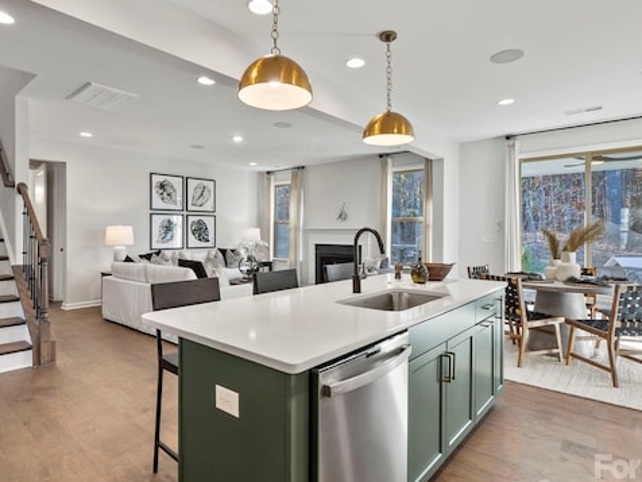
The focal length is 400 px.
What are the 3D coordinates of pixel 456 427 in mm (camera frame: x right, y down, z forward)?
(729, 1009, 2180)

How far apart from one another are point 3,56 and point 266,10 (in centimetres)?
217

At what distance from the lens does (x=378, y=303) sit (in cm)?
258

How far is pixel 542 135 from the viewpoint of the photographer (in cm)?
579

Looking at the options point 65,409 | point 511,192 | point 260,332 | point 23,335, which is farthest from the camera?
point 511,192

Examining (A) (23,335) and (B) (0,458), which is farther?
(A) (23,335)

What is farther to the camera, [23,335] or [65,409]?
[23,335]

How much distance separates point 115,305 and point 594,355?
5642mm

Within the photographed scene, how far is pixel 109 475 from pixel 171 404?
82 cm

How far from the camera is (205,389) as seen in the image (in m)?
1.40

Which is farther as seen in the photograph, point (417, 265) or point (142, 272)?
point (142, 272)

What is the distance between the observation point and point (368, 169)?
758 centimetres

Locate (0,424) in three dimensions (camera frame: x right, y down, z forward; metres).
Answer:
(-2.10, 1.20, 2.49)

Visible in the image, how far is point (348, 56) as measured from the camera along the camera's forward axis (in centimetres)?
330

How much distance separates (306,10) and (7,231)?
4220 mm

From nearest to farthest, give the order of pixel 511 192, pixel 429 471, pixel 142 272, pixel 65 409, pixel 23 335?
pixel 429 471, pixel 65 409, pixel 23 335, pixel 142 272, pixel 511 192

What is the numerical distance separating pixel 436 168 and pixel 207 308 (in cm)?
516

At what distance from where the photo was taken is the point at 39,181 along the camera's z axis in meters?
6.85

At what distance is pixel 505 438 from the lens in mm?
2519

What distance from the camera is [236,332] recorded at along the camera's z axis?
1434 mm

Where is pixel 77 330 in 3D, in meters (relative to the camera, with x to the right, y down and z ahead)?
(-3.09, 1.13, 4.88)

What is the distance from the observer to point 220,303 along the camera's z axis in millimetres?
2030

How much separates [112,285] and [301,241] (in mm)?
4093
